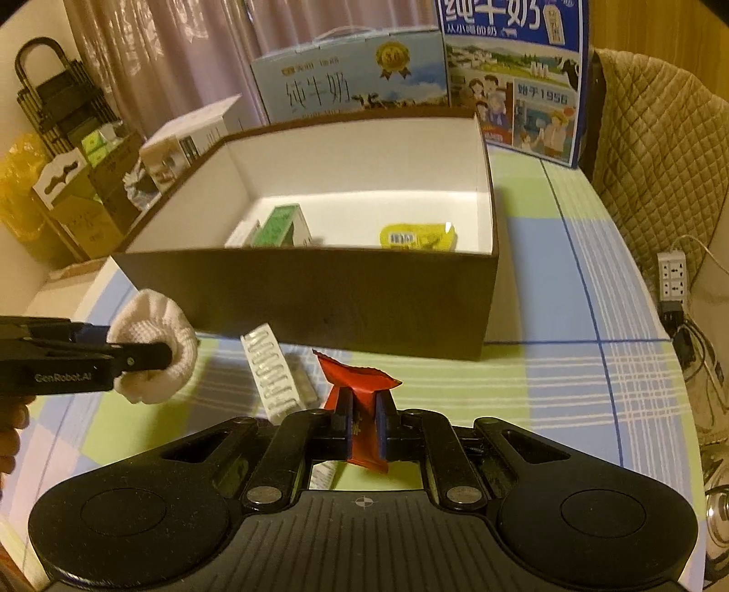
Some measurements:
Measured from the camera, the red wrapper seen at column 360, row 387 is 14 centimetres away.
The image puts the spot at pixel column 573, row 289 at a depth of 29 centimetres.
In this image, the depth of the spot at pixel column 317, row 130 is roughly 38 centimetres.
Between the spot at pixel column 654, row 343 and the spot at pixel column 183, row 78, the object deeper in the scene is the spot at pixel column 183, row 78.
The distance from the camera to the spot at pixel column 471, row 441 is 8 centimetres.
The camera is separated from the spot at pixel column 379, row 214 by 41 centimetres.
